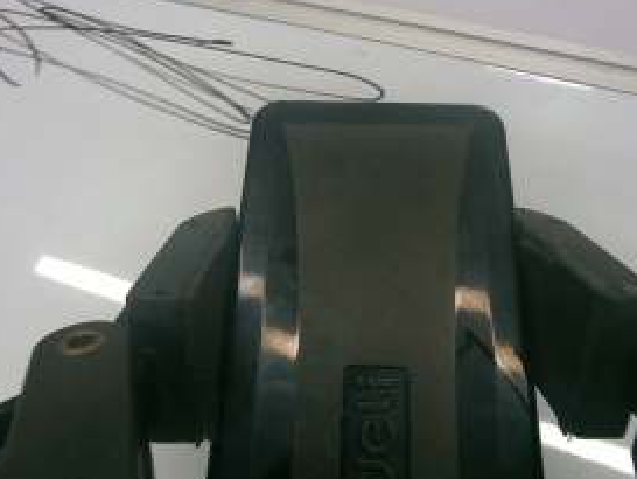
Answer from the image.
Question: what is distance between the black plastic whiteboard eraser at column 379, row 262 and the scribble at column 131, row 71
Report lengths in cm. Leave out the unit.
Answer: 14.6

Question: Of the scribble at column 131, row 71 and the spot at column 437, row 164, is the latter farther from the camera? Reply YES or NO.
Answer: NO

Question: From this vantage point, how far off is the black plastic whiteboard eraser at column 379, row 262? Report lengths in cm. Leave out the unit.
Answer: 8.5

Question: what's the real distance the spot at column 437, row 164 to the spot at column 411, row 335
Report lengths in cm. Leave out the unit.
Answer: 3.3

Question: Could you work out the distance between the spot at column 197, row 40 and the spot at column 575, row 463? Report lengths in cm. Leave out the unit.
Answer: 18.5

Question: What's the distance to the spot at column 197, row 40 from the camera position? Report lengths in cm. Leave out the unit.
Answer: 19.5

